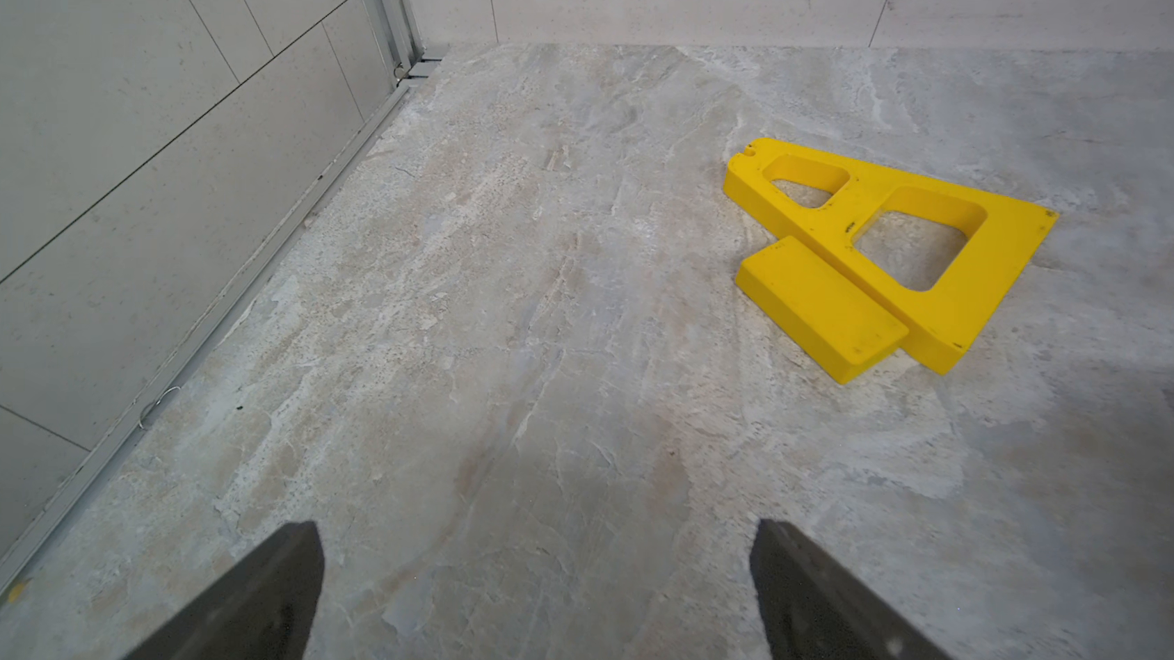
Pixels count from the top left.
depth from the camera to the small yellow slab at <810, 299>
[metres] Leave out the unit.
0.190
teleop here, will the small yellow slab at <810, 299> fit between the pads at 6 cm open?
Yes.
